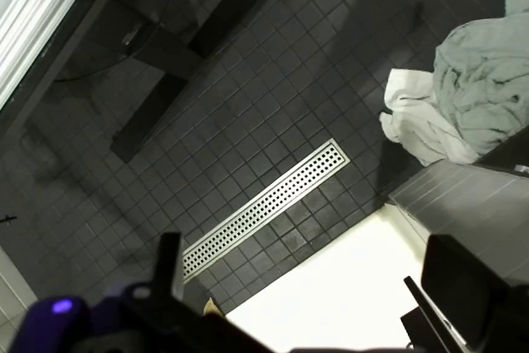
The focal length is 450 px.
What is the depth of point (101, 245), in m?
1.321
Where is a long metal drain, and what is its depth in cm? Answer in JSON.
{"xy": [323, 162], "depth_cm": 113.6}
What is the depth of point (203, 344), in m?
0.088
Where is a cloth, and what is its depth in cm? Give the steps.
Position in the image: (416, 127)
Endpoints: (390, 72), (439, 159)
Apparent size = √((439 - 390)² + (159 - 72)²) = 100 px
True size ≈ 23.4 cm
Distance = focal length × true size / apparent size = 450 × 23.4 / 100 = 105.3 cm
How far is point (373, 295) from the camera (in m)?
1.068
